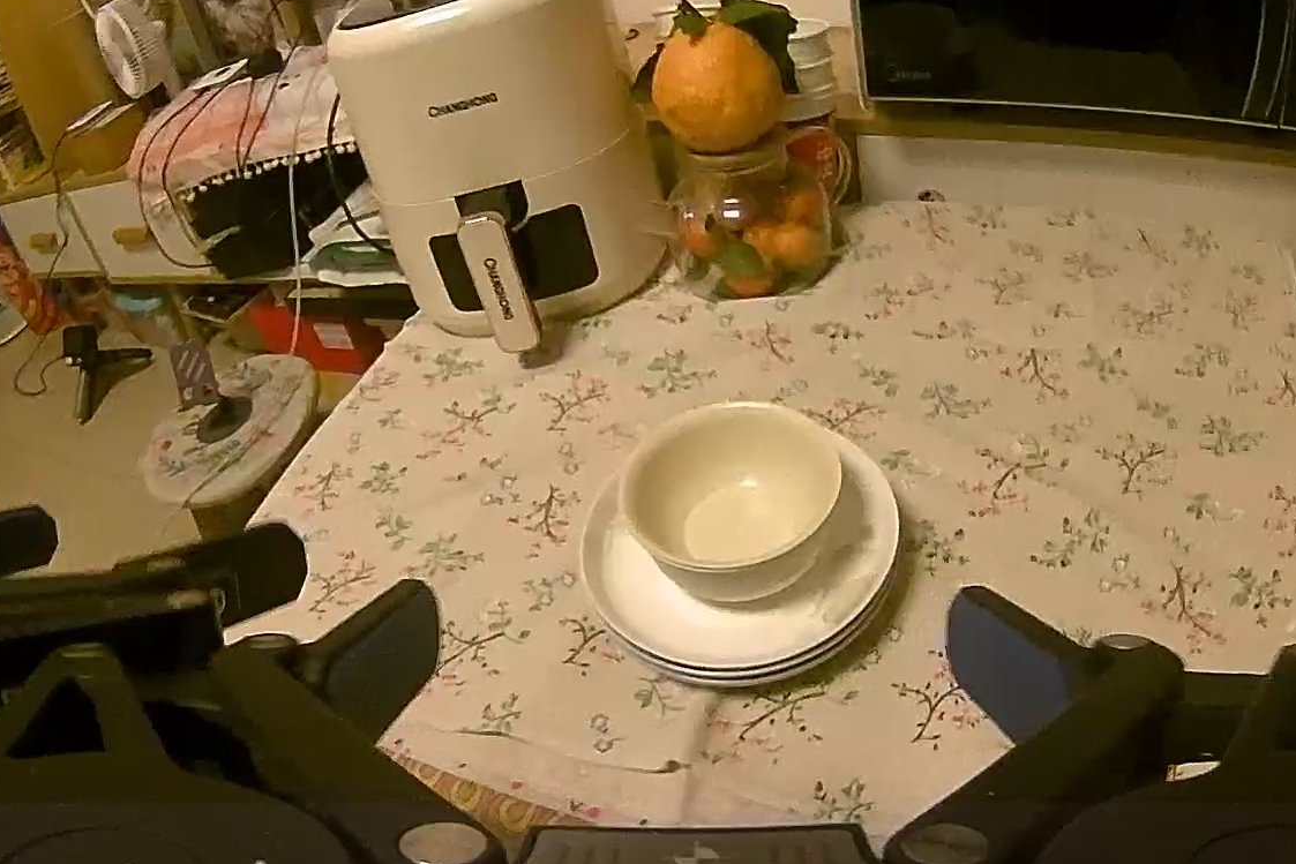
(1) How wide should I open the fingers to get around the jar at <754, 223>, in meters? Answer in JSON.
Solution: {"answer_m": 0.132}
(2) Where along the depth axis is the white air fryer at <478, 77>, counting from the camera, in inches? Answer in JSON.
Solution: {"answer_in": 22.9}
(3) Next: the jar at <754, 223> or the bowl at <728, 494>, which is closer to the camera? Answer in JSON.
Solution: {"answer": "bowl"}
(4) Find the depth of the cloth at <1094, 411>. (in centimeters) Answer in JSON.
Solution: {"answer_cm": 54.7}
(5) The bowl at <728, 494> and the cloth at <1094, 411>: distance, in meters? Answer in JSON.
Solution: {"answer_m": 0.266}
